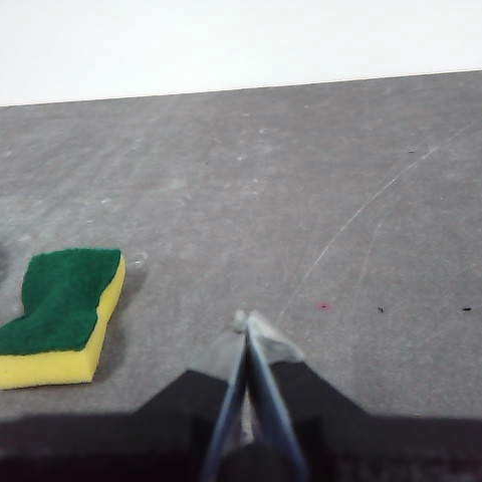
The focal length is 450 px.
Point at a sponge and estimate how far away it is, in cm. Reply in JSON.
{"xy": [49, 346], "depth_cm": 26.1}
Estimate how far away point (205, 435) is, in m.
0.069
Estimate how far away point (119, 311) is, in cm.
32.7
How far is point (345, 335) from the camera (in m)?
0.285
